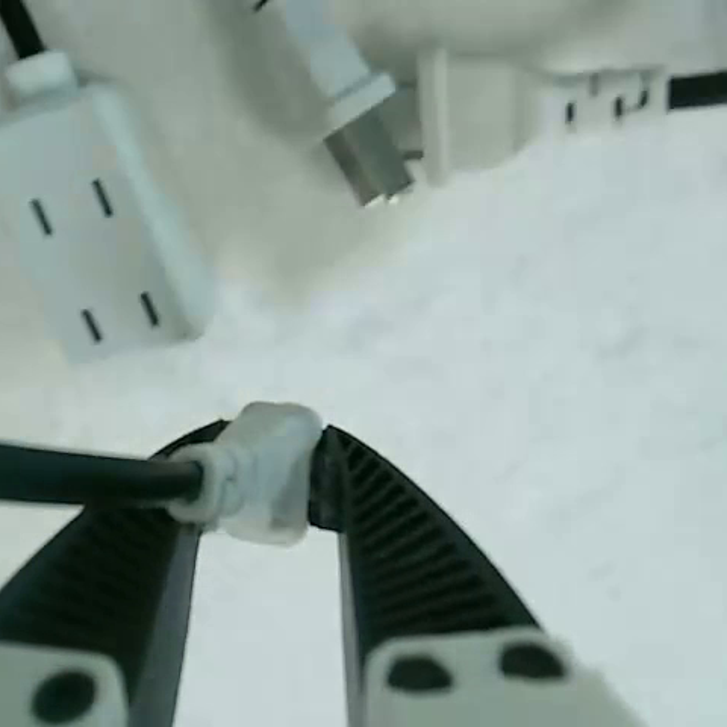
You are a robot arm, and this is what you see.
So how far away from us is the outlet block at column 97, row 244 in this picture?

0.119 m

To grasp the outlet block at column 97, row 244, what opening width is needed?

0.027 m

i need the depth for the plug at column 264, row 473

0.119 m

